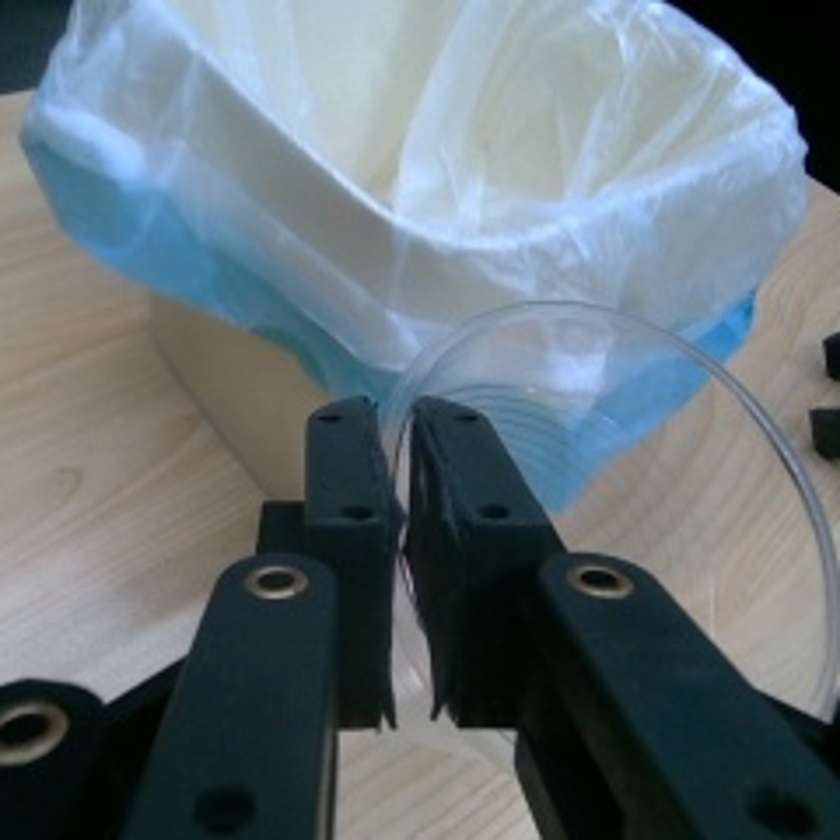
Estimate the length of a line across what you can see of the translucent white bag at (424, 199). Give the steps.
True span ≈ 21.3 cm
Edge pixels: (47, 199), (806, 199)
Span in pixels = 806 - 47 = 759 px
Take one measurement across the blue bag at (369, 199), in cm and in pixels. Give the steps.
True span ≈ 21.3 cm
Edge pixels: (47, 199), (806, 199)
Span in pixels = 806 - 47 = 759 px
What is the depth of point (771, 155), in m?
0.20
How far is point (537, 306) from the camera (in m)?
0.16
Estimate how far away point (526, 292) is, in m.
0.16
